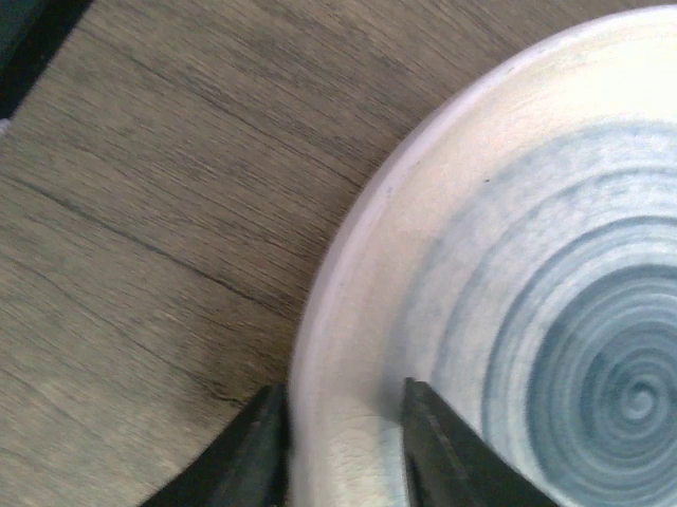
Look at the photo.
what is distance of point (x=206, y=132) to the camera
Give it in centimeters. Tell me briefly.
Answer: 9.5 cm or so.
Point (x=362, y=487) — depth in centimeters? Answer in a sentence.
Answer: It's 9.1 cm away.
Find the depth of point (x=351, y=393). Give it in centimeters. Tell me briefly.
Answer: Around 9.0 cm.
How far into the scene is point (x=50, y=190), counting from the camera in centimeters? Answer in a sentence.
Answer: That's 9.0 cm.
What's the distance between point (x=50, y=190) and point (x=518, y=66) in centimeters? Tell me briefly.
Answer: About 10.8 cm.
